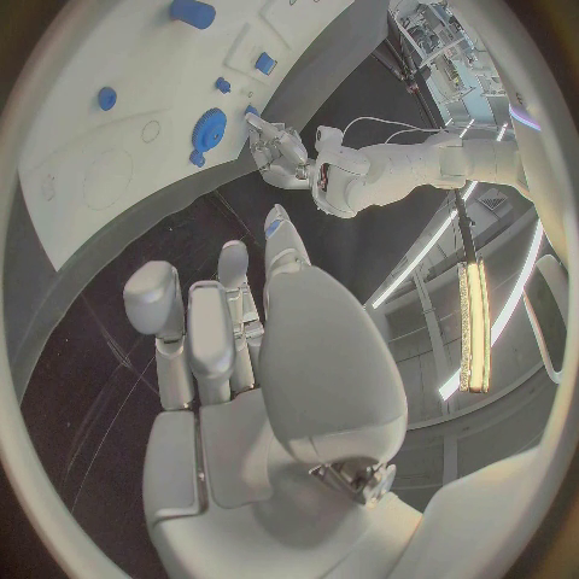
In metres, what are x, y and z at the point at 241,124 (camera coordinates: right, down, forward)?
(-0.084, -0.263, 0.254)

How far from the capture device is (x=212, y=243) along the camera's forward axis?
72.1cm

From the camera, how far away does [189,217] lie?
0.641 metres

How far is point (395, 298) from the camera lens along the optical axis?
2851 millimetres

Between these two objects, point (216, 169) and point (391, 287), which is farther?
point (391, 287)

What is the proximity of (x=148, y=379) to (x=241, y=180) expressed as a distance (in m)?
0.916

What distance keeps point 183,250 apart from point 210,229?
15.3 centimetres

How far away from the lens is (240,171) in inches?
17.10

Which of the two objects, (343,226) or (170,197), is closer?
(170,197)

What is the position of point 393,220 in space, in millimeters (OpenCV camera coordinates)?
(822, -414, 1010)

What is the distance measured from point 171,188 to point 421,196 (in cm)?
150.4

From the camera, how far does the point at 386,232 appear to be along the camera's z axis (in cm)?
104.8

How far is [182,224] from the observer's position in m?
0.619

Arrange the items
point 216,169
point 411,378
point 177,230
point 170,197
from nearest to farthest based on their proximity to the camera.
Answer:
point 170,197 < point 216,169 < point 177,230 < point 411,378

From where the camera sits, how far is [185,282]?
0.628 meters

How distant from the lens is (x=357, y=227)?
1047mm

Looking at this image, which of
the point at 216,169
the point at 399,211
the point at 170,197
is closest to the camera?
the point at 170,197

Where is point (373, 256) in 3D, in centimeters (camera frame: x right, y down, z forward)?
(67.9, -20.0, 111.5)

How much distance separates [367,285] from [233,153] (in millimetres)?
1204

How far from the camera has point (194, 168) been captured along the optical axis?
0.235 m

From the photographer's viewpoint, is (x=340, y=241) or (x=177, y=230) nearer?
(x=177, y=230)

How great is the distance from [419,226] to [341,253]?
0.721 metres

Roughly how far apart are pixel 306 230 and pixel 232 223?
50.4 cm
